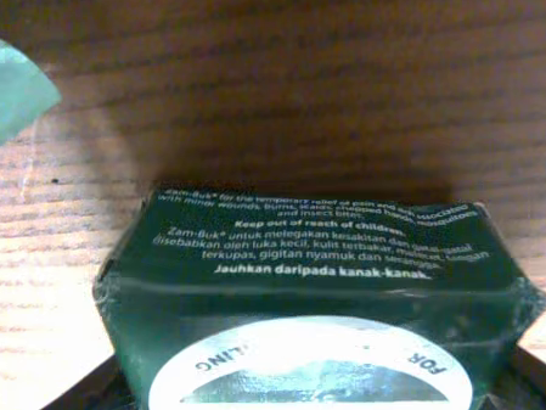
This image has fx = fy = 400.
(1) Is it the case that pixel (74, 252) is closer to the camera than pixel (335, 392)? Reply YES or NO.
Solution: NO.
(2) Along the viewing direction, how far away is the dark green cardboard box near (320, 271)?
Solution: About 5.6 centimetres.
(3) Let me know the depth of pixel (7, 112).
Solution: About 5.3 centimetres.
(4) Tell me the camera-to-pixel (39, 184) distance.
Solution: About 7.4 centimetres.
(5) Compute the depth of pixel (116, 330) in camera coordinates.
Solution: About 5.6 centimetres.
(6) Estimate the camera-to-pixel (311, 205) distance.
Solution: About 7.1 centimetres.
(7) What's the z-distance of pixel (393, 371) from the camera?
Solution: About 5.9 centimetres.
